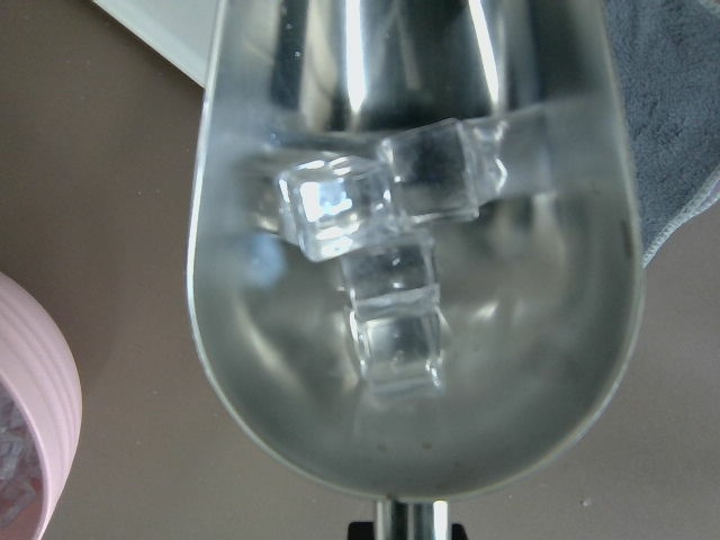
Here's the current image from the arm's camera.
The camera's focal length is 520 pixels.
The estimated depth of pixel (x=78, y=204) from the camera is 29.4cm.
The z-distance from the camera to pixel (x=684, y=52) is 25.2cm.
Pixel (x=140, y=232) sits 29.9cm from the camera.
The photo places pixel (x=84, y=253) at a depth of 30.4cm.
The camera's distance to pixel (x=172, y=233) comes out to 29.8cm.
